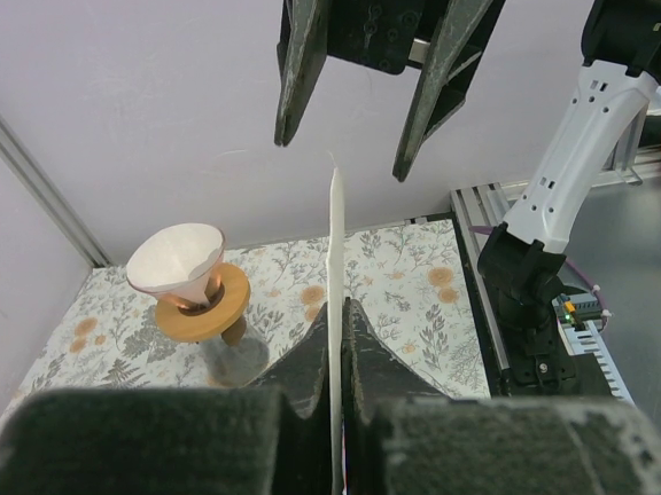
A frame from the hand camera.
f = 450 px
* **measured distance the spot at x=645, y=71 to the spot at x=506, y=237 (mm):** 203
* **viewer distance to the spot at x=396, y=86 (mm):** 707
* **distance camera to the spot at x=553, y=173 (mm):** 458
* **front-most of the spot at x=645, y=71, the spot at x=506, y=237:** spot at x=645, y=71
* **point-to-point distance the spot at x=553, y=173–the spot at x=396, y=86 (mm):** 331
